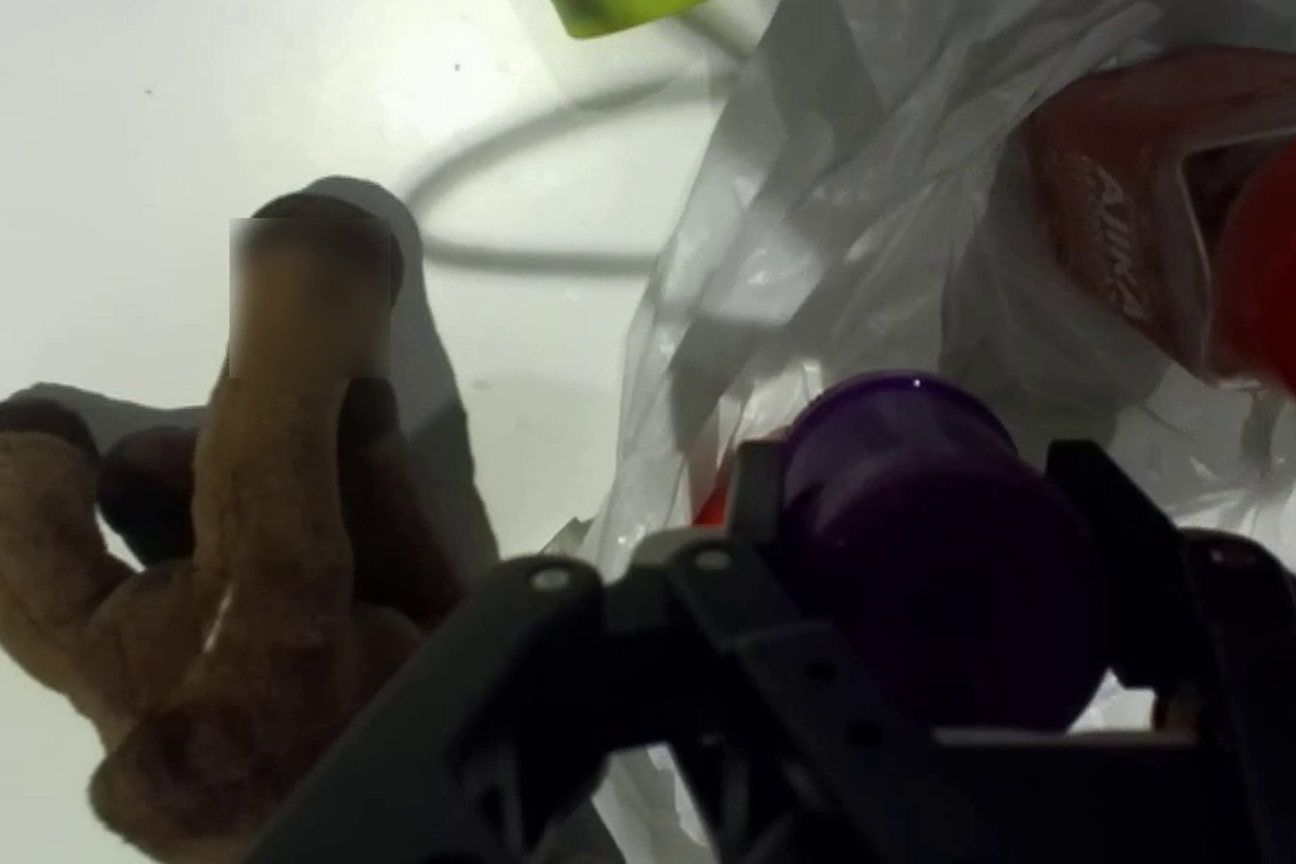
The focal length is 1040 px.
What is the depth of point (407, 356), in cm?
24.5
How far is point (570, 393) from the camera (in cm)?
25.0
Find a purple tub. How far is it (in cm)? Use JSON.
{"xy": [936, 565], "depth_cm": 13.9}
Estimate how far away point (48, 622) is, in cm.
19.3
